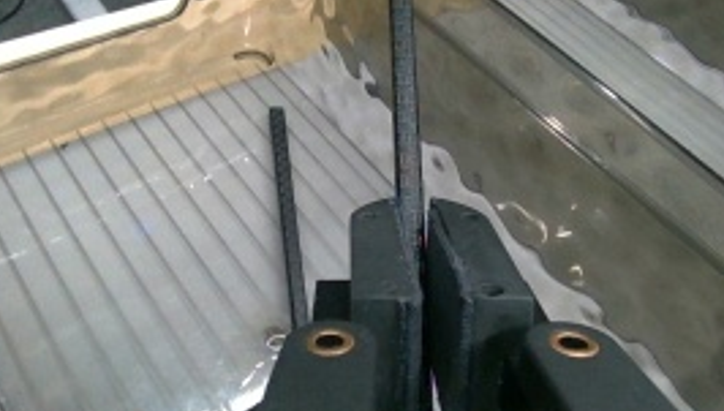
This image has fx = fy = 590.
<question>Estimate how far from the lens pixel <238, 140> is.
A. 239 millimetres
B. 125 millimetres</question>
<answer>A.</answer>
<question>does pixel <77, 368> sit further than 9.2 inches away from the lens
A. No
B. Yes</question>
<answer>A.</answer>
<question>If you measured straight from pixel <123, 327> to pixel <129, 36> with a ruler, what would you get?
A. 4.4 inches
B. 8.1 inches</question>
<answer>A.</answer>
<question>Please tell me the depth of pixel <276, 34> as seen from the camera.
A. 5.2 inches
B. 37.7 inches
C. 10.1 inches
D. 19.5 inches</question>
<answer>C.</answer>
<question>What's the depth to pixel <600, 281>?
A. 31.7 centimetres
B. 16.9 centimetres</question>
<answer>B.</answer>
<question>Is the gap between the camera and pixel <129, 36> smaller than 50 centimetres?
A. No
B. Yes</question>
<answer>B.</answer>
